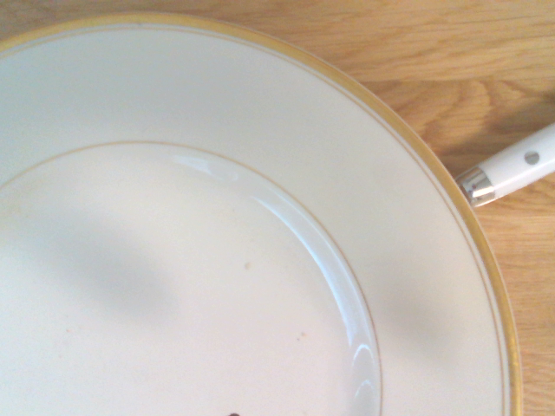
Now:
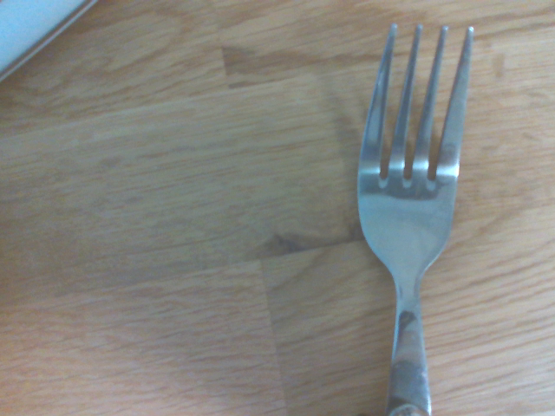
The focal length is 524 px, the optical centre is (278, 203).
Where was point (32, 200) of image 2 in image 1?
[541, 269]
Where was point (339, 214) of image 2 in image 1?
out of view
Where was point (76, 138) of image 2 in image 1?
out of view
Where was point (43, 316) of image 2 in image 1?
[537, 361]
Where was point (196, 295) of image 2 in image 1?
out of view
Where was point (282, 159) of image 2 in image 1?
out of view
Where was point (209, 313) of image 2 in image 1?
out of view
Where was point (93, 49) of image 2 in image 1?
out of view
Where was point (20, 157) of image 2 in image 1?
[536, 234]
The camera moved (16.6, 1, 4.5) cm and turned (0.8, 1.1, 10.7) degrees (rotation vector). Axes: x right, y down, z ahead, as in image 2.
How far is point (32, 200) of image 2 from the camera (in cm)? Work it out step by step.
Match in image 1: (541, 269)
Lens distortion: small
With the camera's turn undone = (541, 269) rotated by (-0.8, -1.1, -10.7) degrees = (537, 227)
Parallax in x = 537 - 32 = 505 px
Pixels from centre = 537 - 278 = 259 px
Depth = (focal length · move right - pixels from centre · move ahead) / parallax = (524 · 16.6 - 259 · 4.5) / 505 = (8698.4 - 1165.5) / 505 = 7532.9 / 505 = 14.9 cm
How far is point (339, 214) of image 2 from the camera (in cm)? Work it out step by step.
Match in image 1: out of view, so can't triangulate
Estimated depth ≈ 14.9 cm
